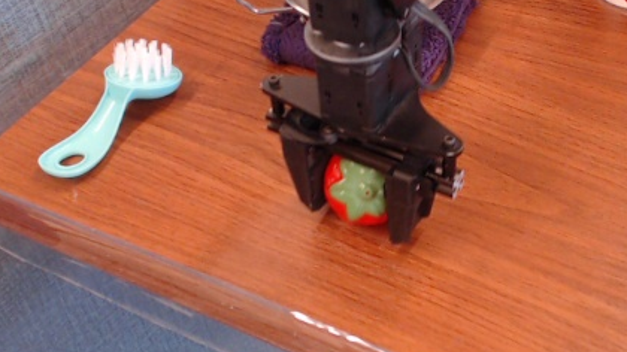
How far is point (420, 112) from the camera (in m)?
0.407
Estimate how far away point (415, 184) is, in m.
0.399
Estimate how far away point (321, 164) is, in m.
0.445
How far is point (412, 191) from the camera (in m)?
0.402
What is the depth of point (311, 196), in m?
0.446
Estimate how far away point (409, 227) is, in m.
0.422
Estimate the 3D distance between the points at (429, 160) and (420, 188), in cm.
1.3
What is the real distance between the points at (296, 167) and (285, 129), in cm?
2.2
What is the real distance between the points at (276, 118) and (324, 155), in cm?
3.0
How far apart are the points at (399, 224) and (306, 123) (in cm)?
6.4
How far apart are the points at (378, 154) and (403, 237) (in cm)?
4.4
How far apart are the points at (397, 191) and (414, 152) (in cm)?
1.9
